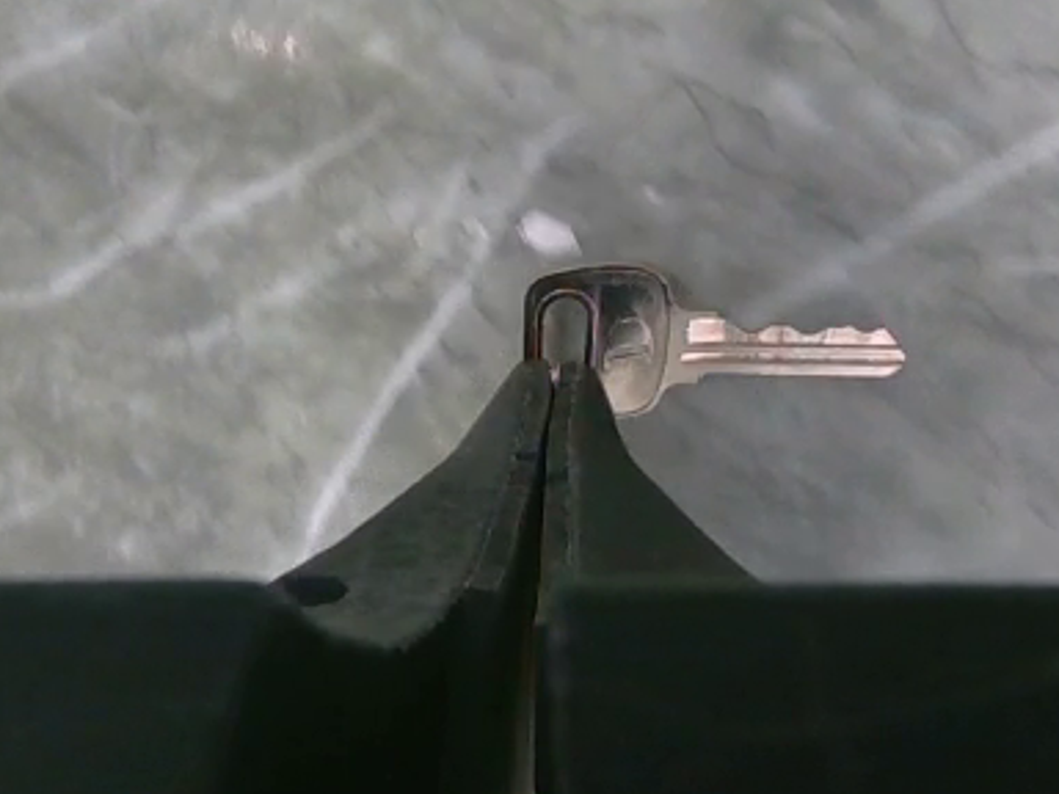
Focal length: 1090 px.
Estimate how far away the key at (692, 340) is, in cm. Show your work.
Physical span ≈ 5.4 cm
Edge pixels: (525, 340), (894, 340)
Apparent span = 894 − 525 = 369 px
Depth = focal length × physical span / apparent span = 1090 × 5.4 / 369 = 16.0 cm
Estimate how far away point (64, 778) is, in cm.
3.1
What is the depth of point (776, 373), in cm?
16.1
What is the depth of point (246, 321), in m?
0.159
